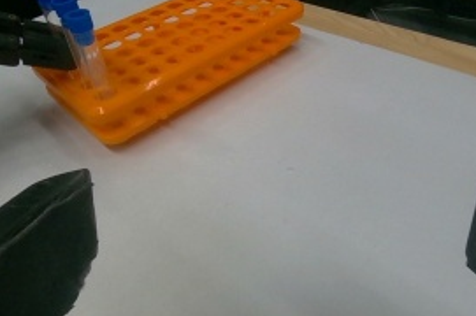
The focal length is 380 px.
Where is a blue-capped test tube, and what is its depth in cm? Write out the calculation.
Location: (78, 18)
Edge pixels: (74, 11), (103, 98)
Apparent size = √((103 − 74)² + (98 − 11)²) = 92 px
Real size ≈ 6.3 cm
Depth = focal length × real size / apparent size = 380 × 6.3 / 92 = 26.0 cm
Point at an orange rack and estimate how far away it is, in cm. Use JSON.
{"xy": [188, 44], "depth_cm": 33.9}
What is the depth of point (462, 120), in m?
0.314
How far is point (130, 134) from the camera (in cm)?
30.5
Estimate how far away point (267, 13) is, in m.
0.379
